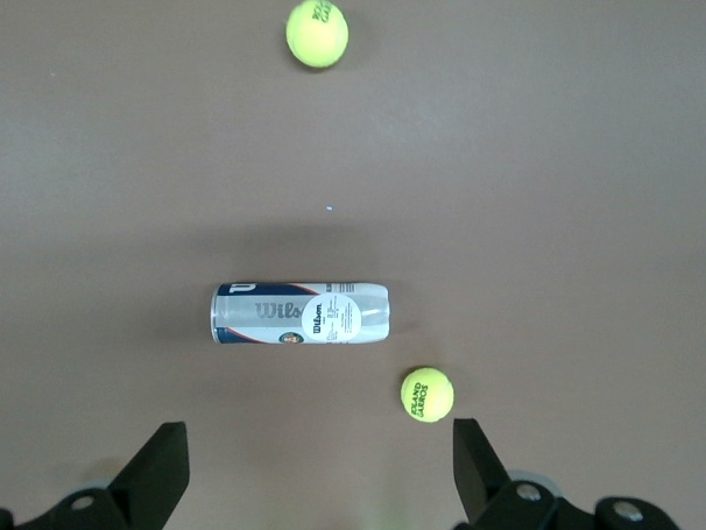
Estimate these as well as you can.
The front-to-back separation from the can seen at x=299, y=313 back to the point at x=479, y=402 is 107 millimetres.
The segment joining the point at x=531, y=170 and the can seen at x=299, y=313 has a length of 342 millimetres.
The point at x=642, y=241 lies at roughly 594 millimetres from the camera.
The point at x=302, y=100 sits 546 millimetres from the camera.
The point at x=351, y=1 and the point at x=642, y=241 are 481 millimetres apart.
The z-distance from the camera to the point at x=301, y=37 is 487 millimetres.
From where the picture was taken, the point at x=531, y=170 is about 571 millimetres away.
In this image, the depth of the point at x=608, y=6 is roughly 531 millimetres.
